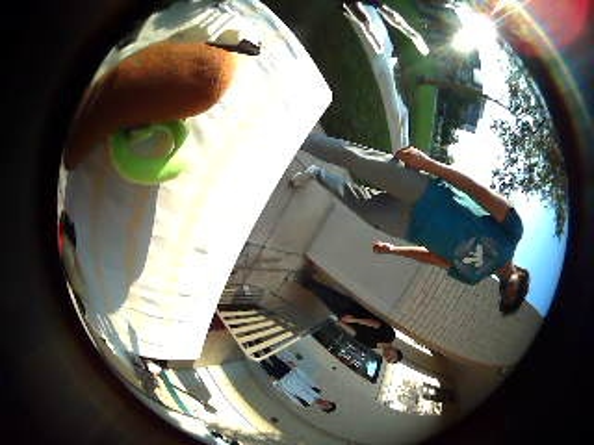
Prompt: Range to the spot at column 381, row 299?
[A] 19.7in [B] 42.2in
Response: B

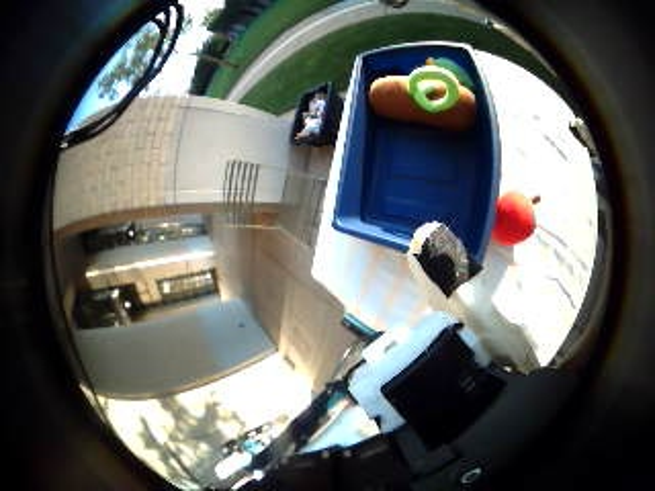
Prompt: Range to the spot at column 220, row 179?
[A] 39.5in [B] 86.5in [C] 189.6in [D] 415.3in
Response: A

